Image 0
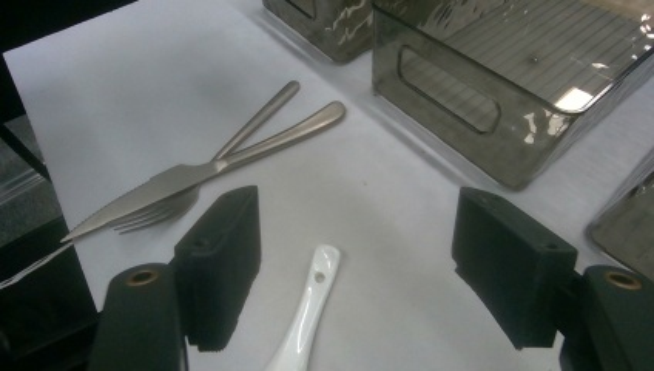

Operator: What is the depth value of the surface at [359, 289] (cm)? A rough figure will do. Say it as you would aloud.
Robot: Twenty centimetres
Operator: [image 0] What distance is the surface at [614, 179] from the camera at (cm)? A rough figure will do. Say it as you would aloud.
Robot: Twenty-three centimetres
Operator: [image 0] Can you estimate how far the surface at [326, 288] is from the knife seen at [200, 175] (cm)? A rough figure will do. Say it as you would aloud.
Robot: Thirteen centimetres
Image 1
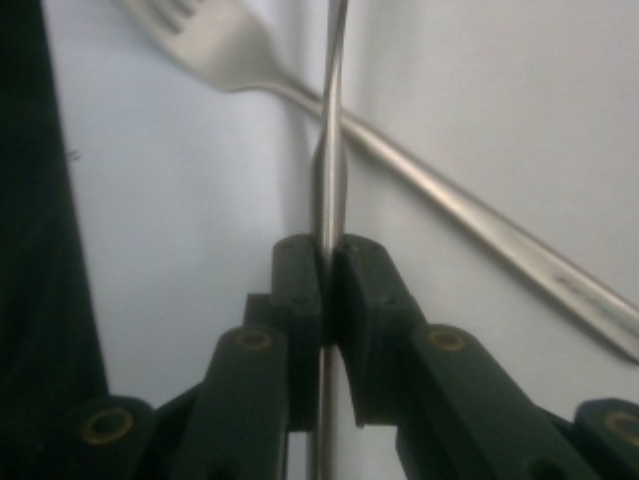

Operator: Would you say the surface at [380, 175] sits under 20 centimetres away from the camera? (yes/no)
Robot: Yes
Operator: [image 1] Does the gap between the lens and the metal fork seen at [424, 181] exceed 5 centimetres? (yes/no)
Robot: Yes
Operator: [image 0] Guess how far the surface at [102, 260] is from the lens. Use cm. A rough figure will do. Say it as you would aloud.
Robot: Twenty-three centimetres
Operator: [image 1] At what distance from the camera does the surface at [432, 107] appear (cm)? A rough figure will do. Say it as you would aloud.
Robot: Twelve centimetres
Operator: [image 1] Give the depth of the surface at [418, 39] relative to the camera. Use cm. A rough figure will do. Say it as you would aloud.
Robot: Twelve centimetres
